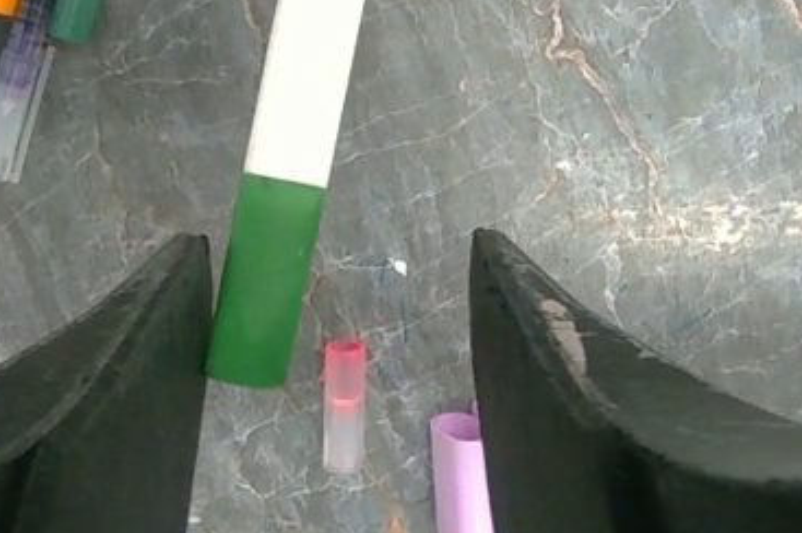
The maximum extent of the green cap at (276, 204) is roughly 3 cm.
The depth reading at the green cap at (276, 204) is 14 cm.
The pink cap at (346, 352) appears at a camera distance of 29 cm.
